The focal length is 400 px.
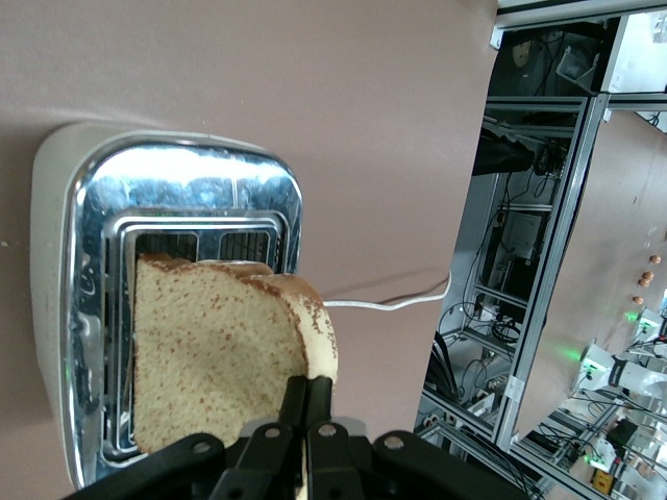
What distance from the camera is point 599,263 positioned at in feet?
4.189

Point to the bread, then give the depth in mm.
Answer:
(224, 354), 184 mm

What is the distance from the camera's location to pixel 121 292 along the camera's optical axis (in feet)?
0.742

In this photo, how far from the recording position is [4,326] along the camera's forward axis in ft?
1.126

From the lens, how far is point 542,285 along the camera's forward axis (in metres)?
1.101

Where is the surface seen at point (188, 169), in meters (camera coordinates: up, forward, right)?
(0.047, 0.231, -0.085)

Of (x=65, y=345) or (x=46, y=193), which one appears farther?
(x=46, y=193)

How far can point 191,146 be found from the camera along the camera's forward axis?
9.14 inches

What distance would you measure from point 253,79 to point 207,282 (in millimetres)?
315

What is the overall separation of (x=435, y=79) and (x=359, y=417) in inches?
23.34

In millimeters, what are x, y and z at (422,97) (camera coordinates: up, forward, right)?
(237, 617, 133)

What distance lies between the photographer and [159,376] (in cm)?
21.7

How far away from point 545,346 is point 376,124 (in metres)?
0.928

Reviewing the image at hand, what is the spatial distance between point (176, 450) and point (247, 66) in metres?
0.407

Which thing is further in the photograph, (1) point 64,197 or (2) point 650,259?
(2) point 650,259

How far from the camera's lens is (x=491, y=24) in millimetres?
683

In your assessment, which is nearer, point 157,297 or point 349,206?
point 157,297

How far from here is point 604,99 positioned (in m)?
0.959
